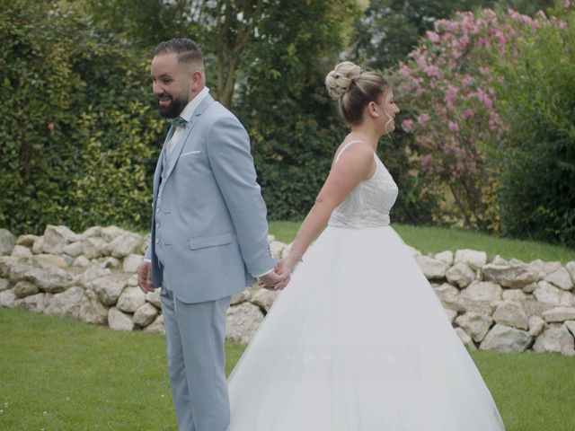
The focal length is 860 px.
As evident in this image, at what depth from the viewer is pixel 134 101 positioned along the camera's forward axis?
10273 mm

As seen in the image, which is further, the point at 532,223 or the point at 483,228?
the point at 483,228

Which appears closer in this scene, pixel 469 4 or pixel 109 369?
pixel 109 369

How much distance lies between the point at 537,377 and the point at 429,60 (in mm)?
6910

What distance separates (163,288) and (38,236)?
5712 millimetres

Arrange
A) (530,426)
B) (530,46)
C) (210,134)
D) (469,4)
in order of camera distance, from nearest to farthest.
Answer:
(210,134) → (530,426) → (530,46) → (469,4)

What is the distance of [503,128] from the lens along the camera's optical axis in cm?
1027

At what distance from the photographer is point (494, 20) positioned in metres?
11.5

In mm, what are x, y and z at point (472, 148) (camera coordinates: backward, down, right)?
(-11211, -873, 2409)

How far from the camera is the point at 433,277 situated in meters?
7.07

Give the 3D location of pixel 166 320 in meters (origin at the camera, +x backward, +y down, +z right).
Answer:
(-3.57, 0.43, -0.50)

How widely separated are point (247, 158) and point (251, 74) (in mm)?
8398

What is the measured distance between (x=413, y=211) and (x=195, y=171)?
9.37m

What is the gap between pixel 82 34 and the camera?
10344 mm

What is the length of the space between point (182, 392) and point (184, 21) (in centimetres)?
839

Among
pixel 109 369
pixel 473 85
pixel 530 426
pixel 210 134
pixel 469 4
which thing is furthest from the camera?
pixel 469 4

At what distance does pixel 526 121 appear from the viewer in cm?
891

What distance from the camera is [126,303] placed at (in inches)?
271

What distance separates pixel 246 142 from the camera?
11.1ft

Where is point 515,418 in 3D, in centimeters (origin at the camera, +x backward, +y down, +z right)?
(-479, 113, 127)

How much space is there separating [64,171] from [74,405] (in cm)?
520

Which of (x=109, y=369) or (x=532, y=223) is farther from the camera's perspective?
(x=532, y=223)

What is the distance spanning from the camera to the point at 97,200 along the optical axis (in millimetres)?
9789
